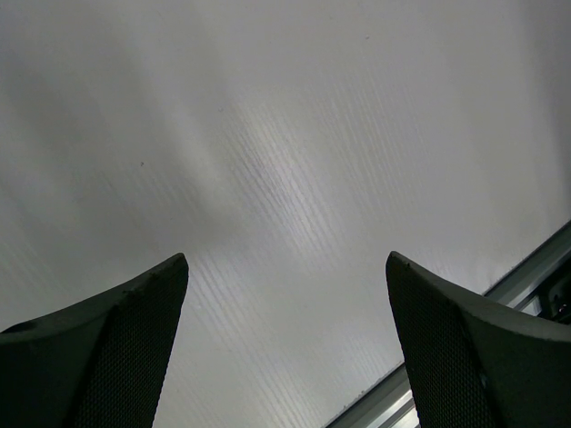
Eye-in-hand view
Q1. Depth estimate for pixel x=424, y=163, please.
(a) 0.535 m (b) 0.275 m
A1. b

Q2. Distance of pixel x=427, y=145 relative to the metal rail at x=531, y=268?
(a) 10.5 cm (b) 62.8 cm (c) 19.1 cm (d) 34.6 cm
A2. c

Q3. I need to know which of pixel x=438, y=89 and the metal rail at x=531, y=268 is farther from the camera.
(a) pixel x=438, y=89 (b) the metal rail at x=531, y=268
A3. b

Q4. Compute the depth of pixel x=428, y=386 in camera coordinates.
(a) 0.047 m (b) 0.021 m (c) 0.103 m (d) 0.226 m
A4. c

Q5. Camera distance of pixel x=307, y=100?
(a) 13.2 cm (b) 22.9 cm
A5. b

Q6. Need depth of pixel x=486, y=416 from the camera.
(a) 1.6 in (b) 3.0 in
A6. b

